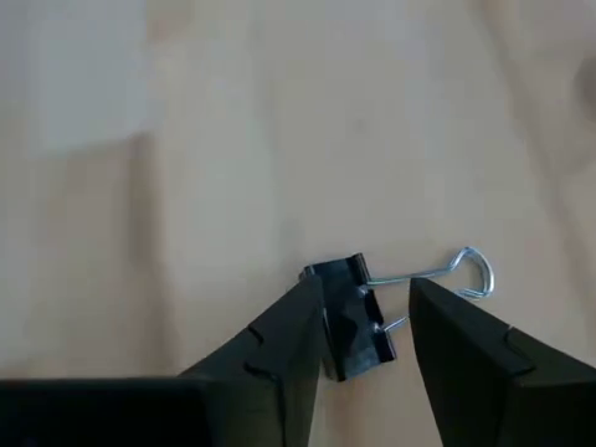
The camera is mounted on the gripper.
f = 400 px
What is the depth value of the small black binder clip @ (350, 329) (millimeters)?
It's roughly 113mm from the lens.
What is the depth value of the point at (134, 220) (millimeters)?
It's roughly 135mm from the lens.
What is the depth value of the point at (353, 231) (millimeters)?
It's roughly 124mm from the lens.
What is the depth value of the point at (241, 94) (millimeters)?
It's roughly 140mm from the lens.
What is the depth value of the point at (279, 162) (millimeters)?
It's roughly 133mm from the lens.
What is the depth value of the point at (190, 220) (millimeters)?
It's roughly 133mm from the lens.
